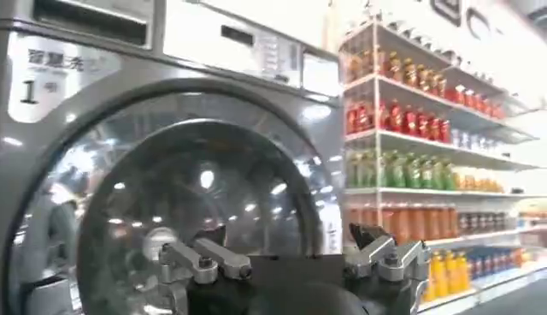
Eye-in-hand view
What is the distance between the camera and the point at (x=114, y=106) in metres?
Answer:
Somewhere near 0.437 metres.
For this photo, is the point at (x=39, y=99) or the point at (x=361, y=219) closer to the camera?
Answer:
The point at (x=39, y=99), by the look of it.
Work out how much farther the point at (x=423, y=157) lies from the camera than the point at (x=49, y=42) does. I need it in metres.
Answer:
1.624 metres, approximately.
Is the point at (x=511, y=71) more remote from the camera than the point at (x=142, y=225)?
Answer:
yes
